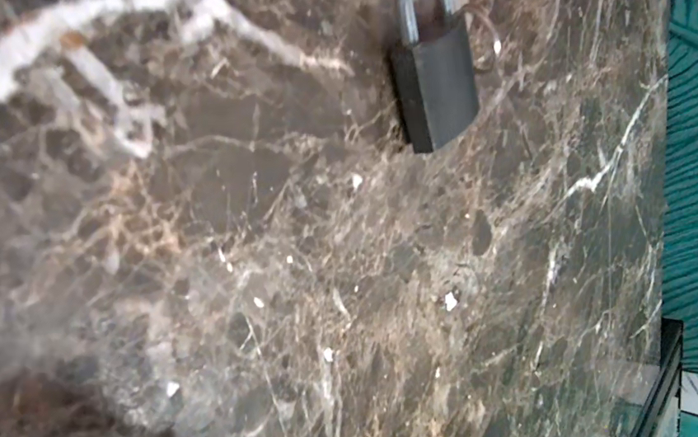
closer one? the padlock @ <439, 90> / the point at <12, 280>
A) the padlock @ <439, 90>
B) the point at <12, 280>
B

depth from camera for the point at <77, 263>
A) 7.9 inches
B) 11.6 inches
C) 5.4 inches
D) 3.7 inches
D

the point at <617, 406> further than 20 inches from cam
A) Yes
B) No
B

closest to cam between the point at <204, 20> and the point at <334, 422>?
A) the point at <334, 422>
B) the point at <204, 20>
B

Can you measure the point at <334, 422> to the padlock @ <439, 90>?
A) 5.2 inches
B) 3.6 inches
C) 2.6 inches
B

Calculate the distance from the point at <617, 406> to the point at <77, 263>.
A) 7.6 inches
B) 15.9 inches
B

